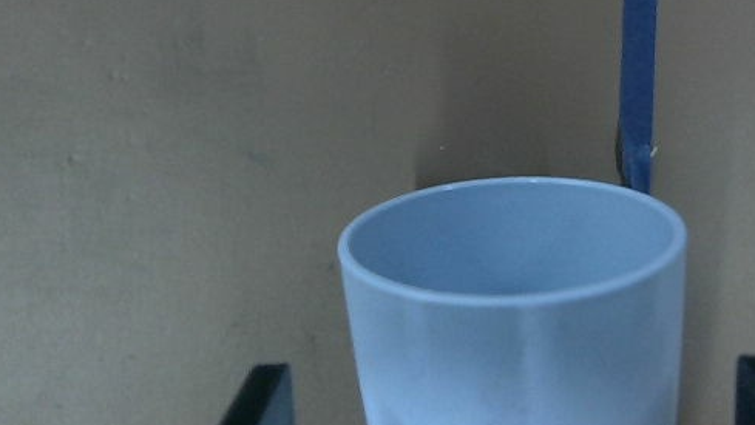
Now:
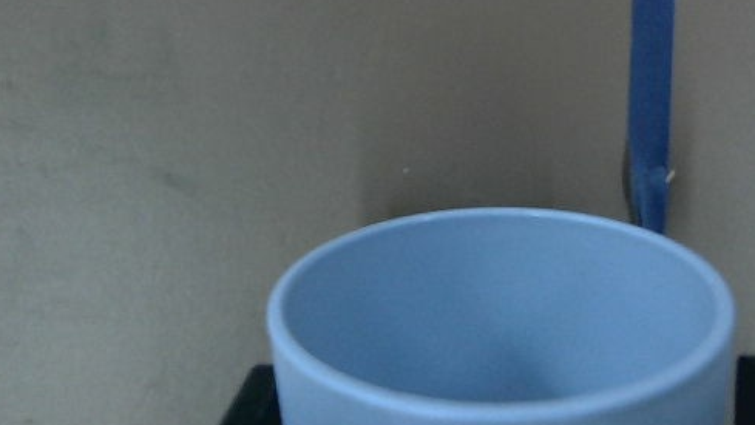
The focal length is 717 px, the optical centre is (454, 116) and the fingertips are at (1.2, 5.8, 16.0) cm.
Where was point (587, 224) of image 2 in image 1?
[580, 186]
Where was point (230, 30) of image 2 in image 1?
[303, 35]
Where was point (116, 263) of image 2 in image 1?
[206, 224]
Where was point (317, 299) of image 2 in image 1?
[372, 242]
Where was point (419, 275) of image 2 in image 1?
[453, 232]
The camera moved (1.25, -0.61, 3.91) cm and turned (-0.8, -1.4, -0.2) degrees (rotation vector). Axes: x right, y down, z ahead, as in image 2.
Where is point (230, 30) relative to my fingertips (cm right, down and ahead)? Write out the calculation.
Same point in image 1: (303, 35)
Lens distortion: small
Without the rotation = (303, 35) rotated by (0.8, 1.4, 0.2) degrees = (321, 25)
Disparity in x = 321 - 230 = 91 px
Pixels from centre = 321 - 454 = -133 px
Depth = (focal length * move right - pixels from centre * move ahead) / disparity = (717 * 1.25 - (-133) * 3.91) / 91 = (896.25 - (-520.03)) / 91 = 1416.28 / 91 = 15.6 cm
Right of the camera = (x - centre x) * depth / focal length = (230 - 454) * 15.6 / 717 = -4.9 cm
Down from the camera = (y - centre y) * depth / focal length = (30 - 116) * 15.6 / 717 = -1.9 cm
Offset = (right, down, depth) - fingertips = (-4.9, -1.9, 15.6) - (1.2, 5.8, 16.0) = (-6.1, -7.7, -0.4) cm
Between the fingers? no
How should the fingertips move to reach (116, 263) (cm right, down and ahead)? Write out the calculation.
Same point in image 1: (206, 224)
Lens distortion: small
Without the rotation = (206, 224) rotated by (0.8, 1.4, 0.2) degrees = (226, 212)
Disparity in x = 226 - 116 = 110 px
Pixels from centre = 226 - 454 = -228 px
Depth = (focal length * move right - pixels from centre * move ahead) / disparity = (717 * 1.25 - (-228) * 3.91) / 110 = (896.25 - (-891.48)) / 110 = 1787.73 / 110 = 16.3 cm
Right of the camera = (x - centre x) * depth / focal length = (116 - 454) * 16.3 / 717 = -7.7 cm
Down from the camera = (y - centre y) * depth / focal length = (263 - 116) * 16.3 / 717 = 3.3 cm
Offset = (right, down, depth) - fingertips = (-7.7, 3.3, 16.3) - (1.2, 5.8, 16.0) = (-8.9, -2.5, 0.3) cm
Between the fingers? no
